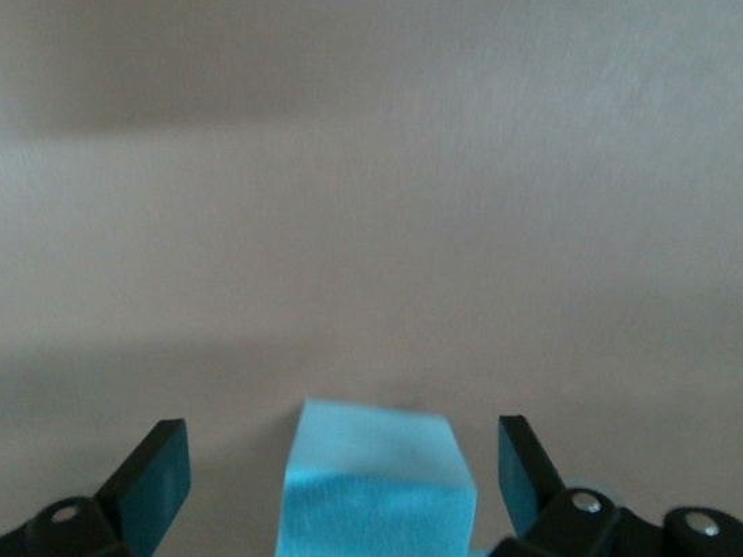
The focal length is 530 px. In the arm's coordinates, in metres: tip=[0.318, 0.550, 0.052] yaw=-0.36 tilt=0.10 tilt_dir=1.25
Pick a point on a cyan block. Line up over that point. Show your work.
Cyan block: pixel (378, 482)
Spot straight below the gripper: (354, 374)
Gap right in the picture: about 0.009 m
Gap up in the picture: about -0.016 m
Picture right, in the arm's axes = (cos(yaw), sin(yaw)) = (cos(-0.36), sin(-0.36)) = (0.936, -0.352)
Picture up, in the arm's axes = (-sin(yaw), cos(yaw)) = (0.352, 0.936)
Move = gap right * picture right + gap up * picture up = 0.009 * (0.936, -0.352) + (-0.016) * (0.352, 0.936) = (0.003, -0.018) m
New position = tip + move = (0.318, 0.550) + (0.003, -0.018) = (0.321, 0.532) m
Distance to move = sqrt(0.003^2 + (-0.018)^2) = 0.018 m
Lined up before the move (within 0.02 m)? 0.018 < 0.02, so yes
